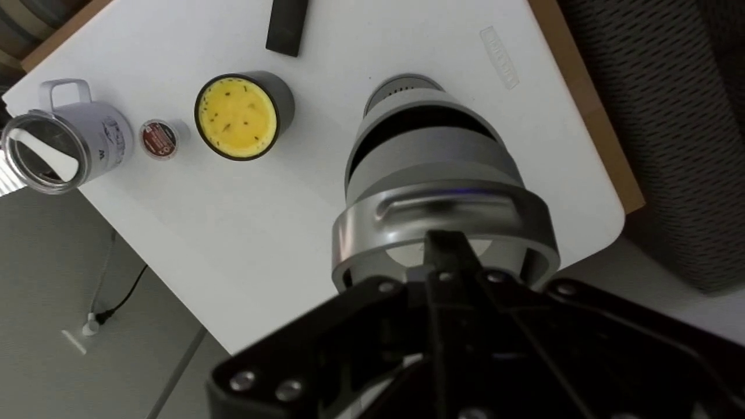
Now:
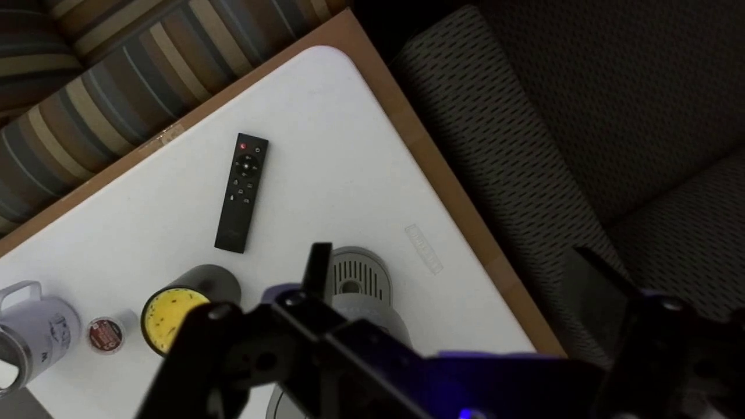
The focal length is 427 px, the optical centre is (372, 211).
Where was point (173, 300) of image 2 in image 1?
[227, 93]
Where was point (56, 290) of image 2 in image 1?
[104, 96]
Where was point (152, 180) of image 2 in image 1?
out of view
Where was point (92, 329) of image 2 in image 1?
[145, 133]
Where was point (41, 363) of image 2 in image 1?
[99, 161]
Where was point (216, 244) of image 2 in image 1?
[268, 45]
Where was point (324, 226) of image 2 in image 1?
[386, 29]
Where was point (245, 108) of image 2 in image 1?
out of view
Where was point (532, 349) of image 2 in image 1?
[606, 180]
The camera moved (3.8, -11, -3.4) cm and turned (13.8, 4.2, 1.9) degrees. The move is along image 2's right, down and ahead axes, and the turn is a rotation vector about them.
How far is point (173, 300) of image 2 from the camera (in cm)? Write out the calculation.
Same point in image 1: (227, 93)
Lens distortion: small
With the camera's turn undone = (227, 93) rotated by (-13.8, -4.2, -1.9) degrees = (195, 202)
Disparity in y = 202 − 300 = -98 px
Pixels from centre = 202 − 211 = -9 px
Depth = (focal length × move down − pixels from centre × move ahead) / disparity = (427 × (-11) − (-9) × (-3.4)) / (-98) = (-4697 − 30.6) / (-98) = -4727.6 / (-98) = 48.2 cm
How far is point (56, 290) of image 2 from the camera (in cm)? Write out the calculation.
Same point in image 1: (104, 96)
Lens distortion: small
With the camera's turn undone = (104, 96) rotated by (-13.8, -4.2, -1.9) degrees = (66, 208)
Disparity in y = 208 − 290 = -82 px
Pixels from centre = 208 − 211 = -3 px
Depth = (focal length × move down − pixels from centre × move ahead) / disparity = (427 × (-11) − (-3) × (-3.4)) / (-82) = (-4697 − 10.2) / (-82) = -4707.2 / (-82) = 57.4 cm
